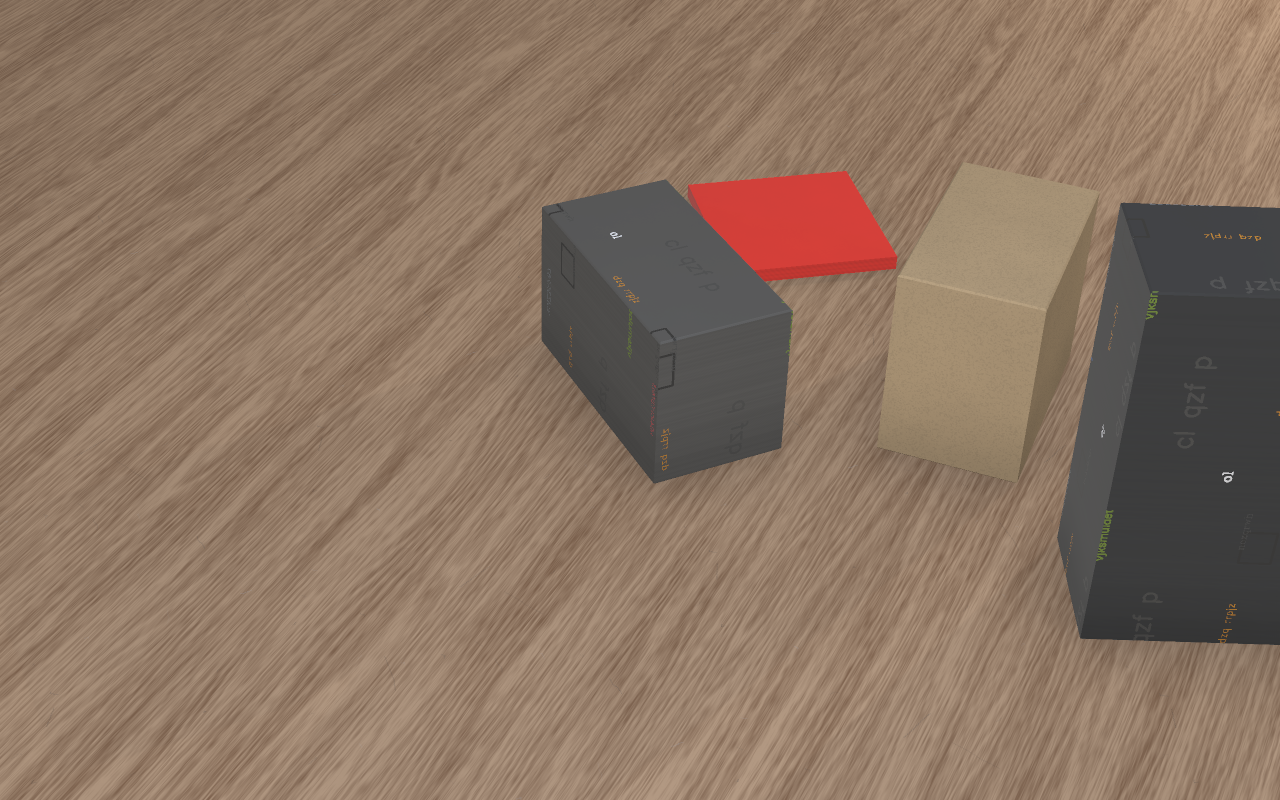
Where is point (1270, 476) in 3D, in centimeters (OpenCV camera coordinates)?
(24.4, 3.0, 82.1)

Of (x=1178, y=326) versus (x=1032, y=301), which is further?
(x=1032, y=301)

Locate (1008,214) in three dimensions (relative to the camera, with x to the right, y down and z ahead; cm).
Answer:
(16.7, -8.4, 96.3)

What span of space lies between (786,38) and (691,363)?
450mm

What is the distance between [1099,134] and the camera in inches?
48.14

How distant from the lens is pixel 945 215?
0.960 metres

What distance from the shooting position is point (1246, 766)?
32.15 inches

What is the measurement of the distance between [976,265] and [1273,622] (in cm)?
19.6

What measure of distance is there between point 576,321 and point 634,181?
198 mm

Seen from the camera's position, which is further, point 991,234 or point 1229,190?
point 1229,190

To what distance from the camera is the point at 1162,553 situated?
2.771 ft

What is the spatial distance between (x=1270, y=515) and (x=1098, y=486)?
2.63 inches

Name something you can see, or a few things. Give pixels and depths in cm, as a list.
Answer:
- box (985, 320): 91.4 cm

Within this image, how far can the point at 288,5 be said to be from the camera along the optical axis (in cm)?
132.6

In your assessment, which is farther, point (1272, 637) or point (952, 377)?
point (952, 377)

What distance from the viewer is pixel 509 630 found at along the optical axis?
866 millimetres

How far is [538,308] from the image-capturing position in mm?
1059

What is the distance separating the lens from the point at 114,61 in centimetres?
125.8
